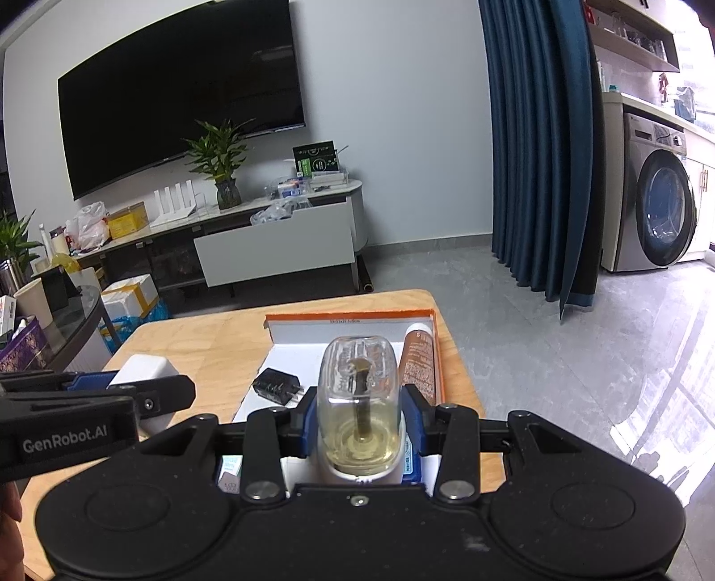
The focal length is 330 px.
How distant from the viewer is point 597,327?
1.00 meters

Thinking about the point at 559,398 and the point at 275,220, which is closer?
the point at 559,398

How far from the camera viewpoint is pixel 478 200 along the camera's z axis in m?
1.62

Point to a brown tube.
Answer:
(417, 362)

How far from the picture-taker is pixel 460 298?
4.279ft

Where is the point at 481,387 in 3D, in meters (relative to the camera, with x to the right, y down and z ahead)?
(0.343, 0.207, 0.874)

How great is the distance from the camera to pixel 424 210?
1646 millimetres

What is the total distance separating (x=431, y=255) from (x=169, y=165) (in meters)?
1.47

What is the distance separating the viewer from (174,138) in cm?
127.1

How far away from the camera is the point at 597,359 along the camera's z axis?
873 millimetres

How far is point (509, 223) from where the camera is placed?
4.531 ft

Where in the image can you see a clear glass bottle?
[358, 393]

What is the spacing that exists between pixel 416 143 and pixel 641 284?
1338 millimetres

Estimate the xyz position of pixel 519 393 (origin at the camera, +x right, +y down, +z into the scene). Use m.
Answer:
(0.441, 0.220, 0.827)

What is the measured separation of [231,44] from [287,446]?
5.611 feet

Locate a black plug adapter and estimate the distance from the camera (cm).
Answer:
(274,387), 35.8 cm

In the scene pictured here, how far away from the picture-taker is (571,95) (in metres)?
0.74

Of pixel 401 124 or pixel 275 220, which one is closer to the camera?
pixel 275 220

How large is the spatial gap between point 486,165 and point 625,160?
738mm

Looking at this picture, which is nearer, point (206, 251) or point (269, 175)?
point (206, 251)
